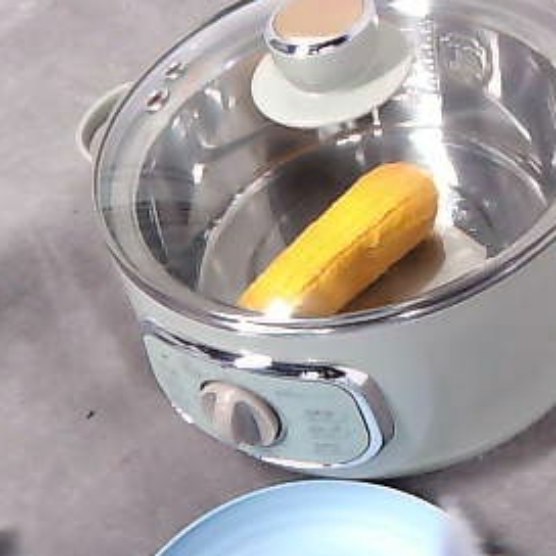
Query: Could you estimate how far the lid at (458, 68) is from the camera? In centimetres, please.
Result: around 47.0 cm
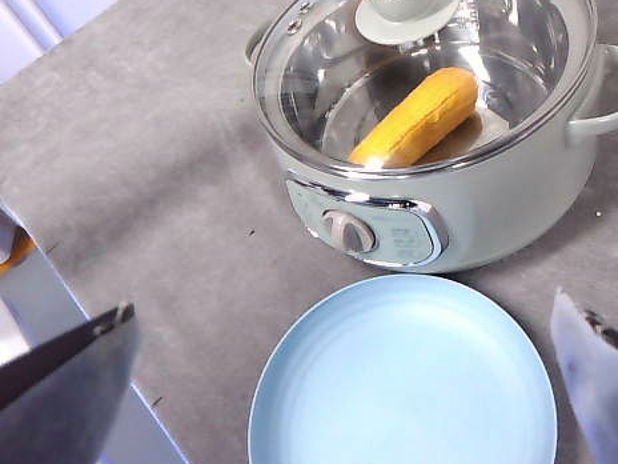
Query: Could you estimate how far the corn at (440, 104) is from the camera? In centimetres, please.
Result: around 45.4 cm
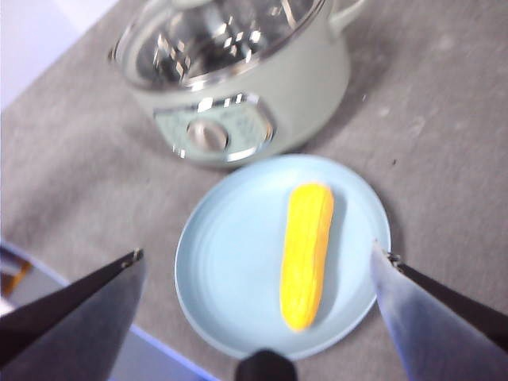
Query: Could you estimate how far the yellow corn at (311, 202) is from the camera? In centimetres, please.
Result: around 31.9 cm
